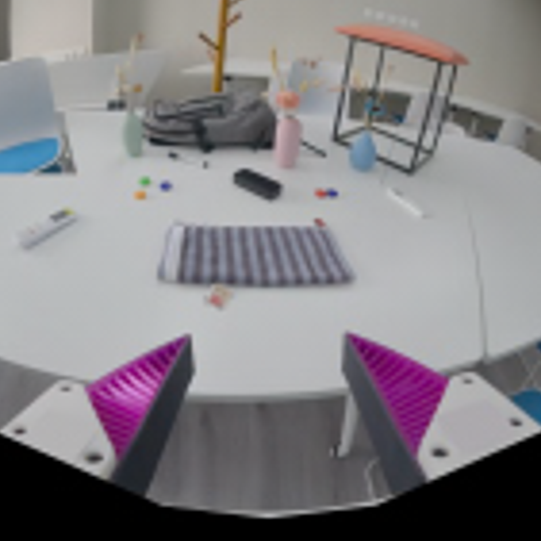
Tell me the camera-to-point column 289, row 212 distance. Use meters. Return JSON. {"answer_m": 0.802}
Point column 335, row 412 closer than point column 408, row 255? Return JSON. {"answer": false}
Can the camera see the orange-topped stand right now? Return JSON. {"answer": true}
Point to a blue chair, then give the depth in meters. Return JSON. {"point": [9, 163], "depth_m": 0.947}
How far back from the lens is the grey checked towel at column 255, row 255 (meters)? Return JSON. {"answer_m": 0.656}
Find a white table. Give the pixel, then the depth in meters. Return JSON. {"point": [70, 305], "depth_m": 0.507}
